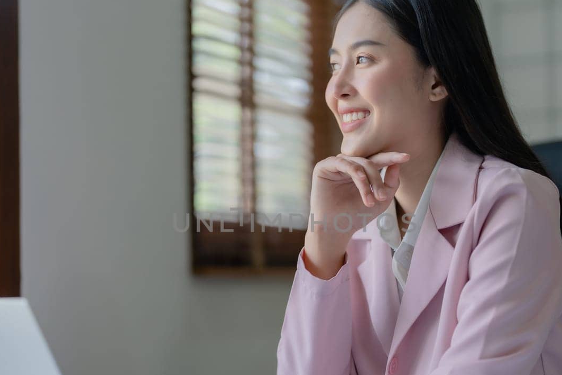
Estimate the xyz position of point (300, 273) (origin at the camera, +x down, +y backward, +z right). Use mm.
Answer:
(127, -1261, 29)

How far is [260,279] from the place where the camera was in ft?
7.50

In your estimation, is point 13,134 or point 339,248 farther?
point 13,134

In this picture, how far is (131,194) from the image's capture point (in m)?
1.81

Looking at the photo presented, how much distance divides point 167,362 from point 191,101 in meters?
0.60

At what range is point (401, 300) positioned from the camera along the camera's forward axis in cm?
123

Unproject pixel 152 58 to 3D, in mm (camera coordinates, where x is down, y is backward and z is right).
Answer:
(-281, -1895, -281)

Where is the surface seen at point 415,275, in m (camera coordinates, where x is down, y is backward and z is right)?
(0.12, -1.19, 0.19)

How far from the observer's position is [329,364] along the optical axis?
1.26 meters

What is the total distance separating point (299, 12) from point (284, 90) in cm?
28

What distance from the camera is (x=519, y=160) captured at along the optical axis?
123 cm

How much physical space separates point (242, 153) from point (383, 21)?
104 centimetres

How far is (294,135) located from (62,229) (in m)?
1.05

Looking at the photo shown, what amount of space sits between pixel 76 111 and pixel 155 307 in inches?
18.5

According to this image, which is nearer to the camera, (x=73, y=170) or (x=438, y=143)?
(x=438, y=143)

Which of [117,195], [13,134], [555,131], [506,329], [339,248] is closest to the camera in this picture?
[506,329]

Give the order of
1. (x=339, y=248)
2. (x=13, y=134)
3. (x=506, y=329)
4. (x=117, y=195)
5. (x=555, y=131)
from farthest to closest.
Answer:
1. (x=555, y=131)
2. (x=117, y=195)
3. (x=13, y=134)
4. (x=339, y=248)
5. (x=506, y=329)

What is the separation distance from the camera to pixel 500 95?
4.13 feet

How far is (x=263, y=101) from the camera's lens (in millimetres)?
2389

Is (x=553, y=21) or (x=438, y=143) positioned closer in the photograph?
(x=438, y=143)

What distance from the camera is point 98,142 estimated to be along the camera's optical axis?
1720 mm

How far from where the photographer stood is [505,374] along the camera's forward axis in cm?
100

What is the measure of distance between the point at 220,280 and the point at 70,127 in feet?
2.05
